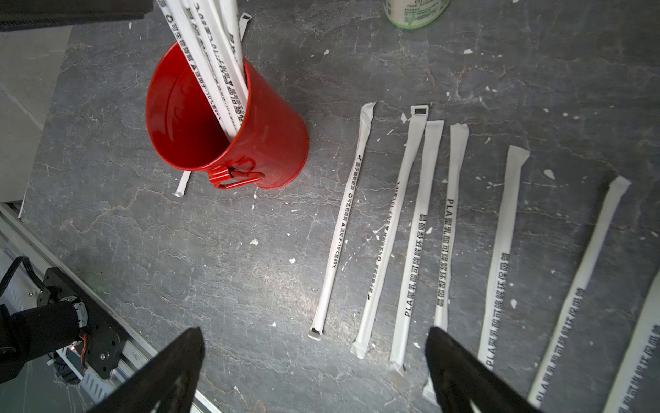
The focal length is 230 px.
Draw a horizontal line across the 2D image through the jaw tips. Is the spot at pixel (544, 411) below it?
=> Yes.
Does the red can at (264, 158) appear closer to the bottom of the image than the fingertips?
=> No.
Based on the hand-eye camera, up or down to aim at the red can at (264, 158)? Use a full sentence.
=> To be aimed dead at the red can at (264, 158), I should move in my camera view up.
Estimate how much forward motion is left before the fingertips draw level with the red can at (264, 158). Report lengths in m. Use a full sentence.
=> In the pointing direction, the distance still to close between the jaws and the red can at (264, 158) is 0.123 m.
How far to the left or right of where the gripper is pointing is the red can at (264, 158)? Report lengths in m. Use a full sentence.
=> Relative to the jaws, the side-to-side position of the red can at (264, 158) is 0.045 m to the left.
